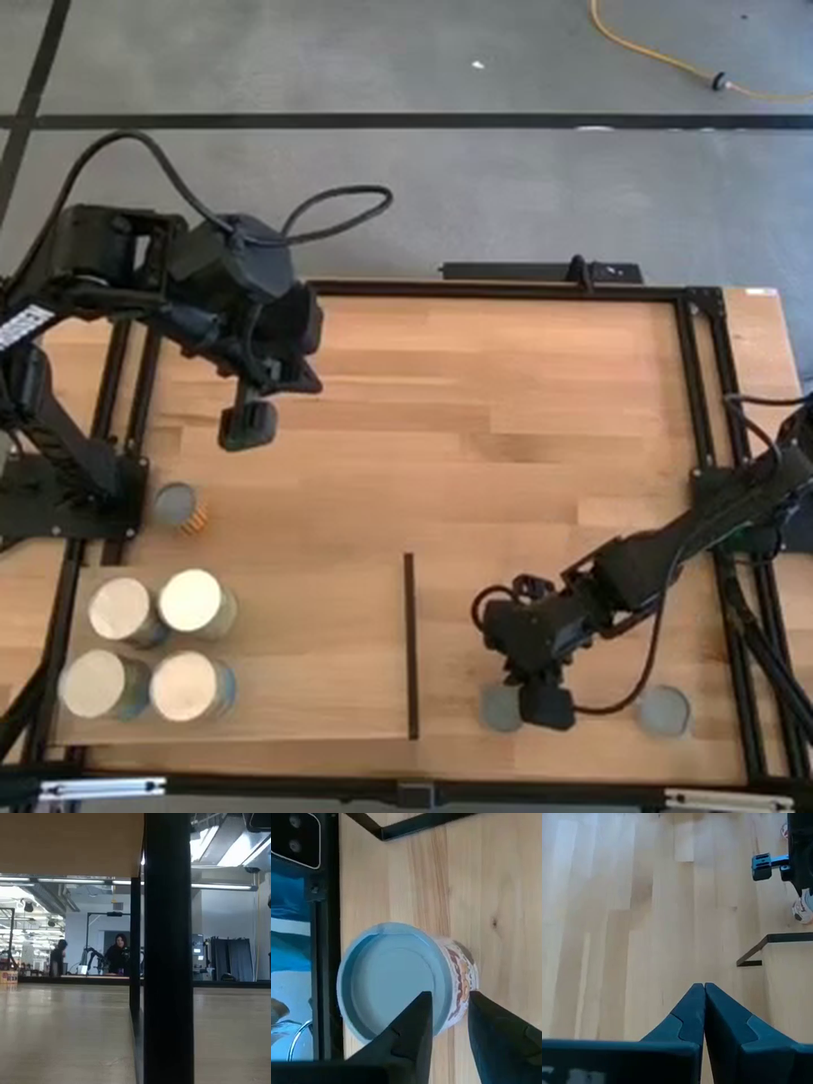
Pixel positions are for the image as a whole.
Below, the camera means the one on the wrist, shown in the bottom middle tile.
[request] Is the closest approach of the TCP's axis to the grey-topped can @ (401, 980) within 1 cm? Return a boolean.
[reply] false
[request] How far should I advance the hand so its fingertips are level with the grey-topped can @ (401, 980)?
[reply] 1.9 cm
